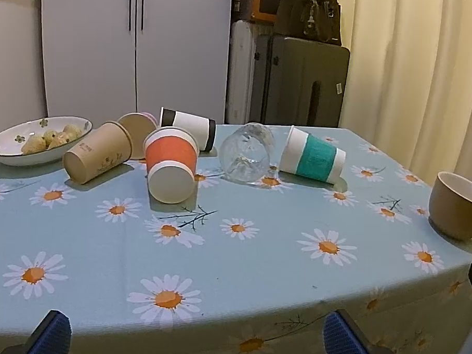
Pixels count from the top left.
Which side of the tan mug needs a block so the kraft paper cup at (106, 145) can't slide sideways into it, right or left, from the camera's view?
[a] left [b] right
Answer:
[a]
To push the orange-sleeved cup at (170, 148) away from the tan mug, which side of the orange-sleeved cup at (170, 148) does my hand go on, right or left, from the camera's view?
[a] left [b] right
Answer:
[b]
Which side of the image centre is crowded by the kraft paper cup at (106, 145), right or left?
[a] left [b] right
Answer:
[a]
